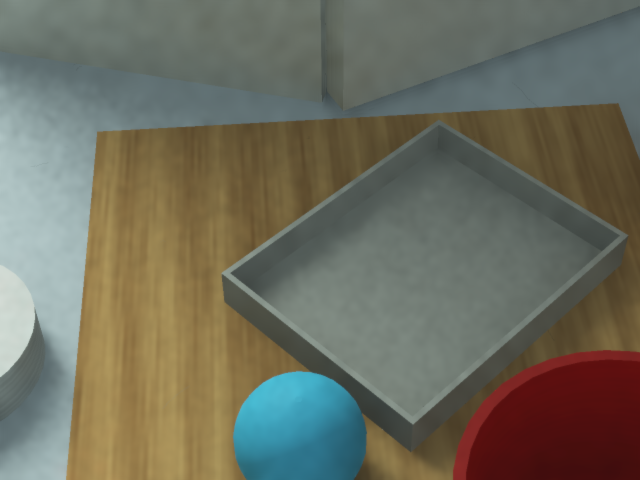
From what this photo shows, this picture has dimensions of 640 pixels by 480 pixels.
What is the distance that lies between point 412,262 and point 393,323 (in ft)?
0.10

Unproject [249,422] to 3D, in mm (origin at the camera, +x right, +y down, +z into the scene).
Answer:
(-20, 53, 342)

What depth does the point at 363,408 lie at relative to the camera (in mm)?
382

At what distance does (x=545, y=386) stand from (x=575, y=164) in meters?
0.19

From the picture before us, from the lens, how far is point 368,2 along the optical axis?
1.485 feet

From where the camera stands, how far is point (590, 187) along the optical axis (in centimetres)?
45.5

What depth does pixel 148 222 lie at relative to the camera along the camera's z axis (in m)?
0.45

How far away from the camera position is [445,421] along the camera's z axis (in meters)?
0.38

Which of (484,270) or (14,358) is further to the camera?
(484,270)

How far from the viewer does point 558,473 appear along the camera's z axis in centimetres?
31.9

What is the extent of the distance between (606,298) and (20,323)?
201 millimetres

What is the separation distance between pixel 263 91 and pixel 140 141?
57 mm

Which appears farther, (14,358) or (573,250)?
(573,250)

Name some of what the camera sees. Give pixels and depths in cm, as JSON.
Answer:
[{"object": "ball", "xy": [300, 430], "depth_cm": 33.5}]

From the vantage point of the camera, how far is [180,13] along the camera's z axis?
0.48m

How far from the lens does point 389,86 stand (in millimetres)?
489

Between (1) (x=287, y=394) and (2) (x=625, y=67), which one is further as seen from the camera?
(2) (x=625, y=67)

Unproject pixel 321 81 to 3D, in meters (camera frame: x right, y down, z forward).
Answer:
(0.001, -0.065, 0.485)
